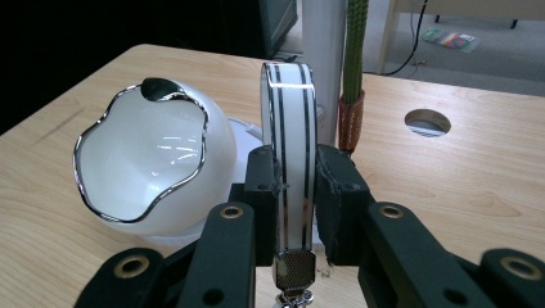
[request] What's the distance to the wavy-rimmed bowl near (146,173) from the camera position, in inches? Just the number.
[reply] 11.2
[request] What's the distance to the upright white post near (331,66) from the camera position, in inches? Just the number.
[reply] 5.1
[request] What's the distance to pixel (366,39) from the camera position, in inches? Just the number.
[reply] 68.3
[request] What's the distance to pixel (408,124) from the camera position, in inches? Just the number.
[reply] 13.4
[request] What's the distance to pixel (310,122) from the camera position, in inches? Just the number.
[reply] 3.6
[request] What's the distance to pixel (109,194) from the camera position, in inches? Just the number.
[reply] 9.8
